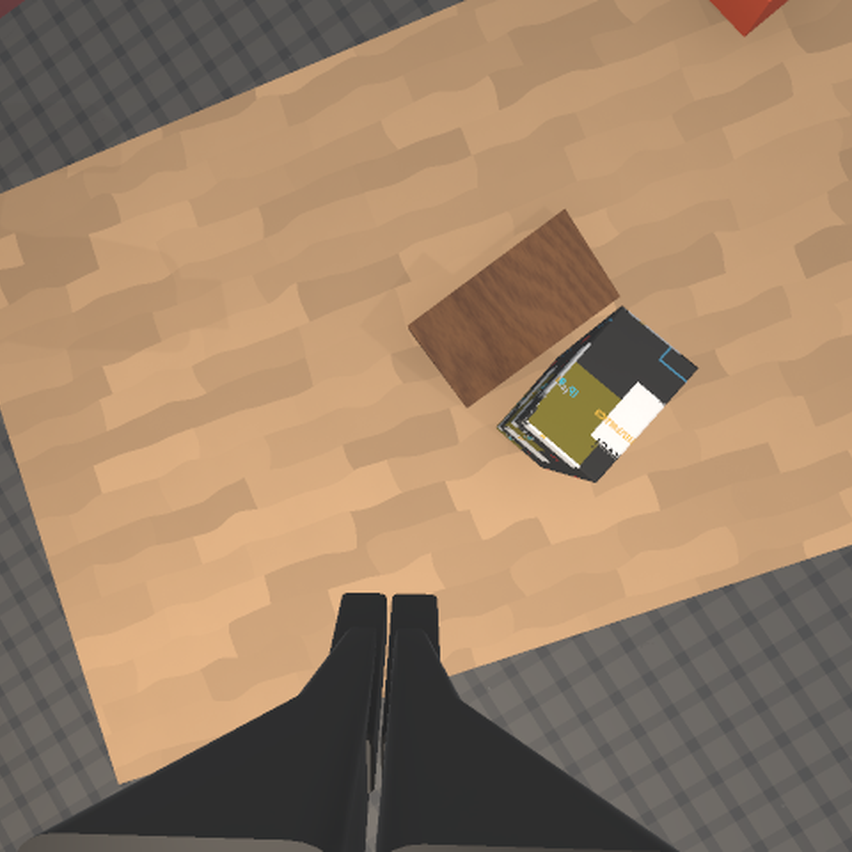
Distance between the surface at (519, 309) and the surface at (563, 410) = 0.124 metres
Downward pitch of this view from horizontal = 87°
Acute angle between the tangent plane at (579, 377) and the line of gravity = 90°
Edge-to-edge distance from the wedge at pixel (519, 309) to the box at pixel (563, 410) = 0.006 metres
